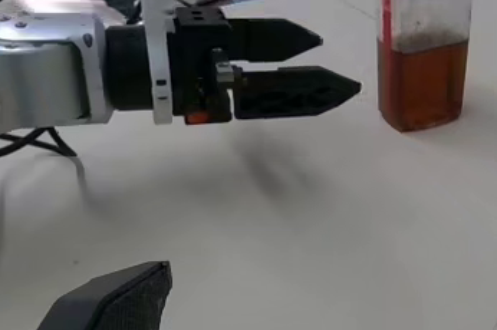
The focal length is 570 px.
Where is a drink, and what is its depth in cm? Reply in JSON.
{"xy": [420, 88], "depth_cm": 38.3}
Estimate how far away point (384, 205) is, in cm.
33.2
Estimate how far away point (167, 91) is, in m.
0.318
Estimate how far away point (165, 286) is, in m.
0.099
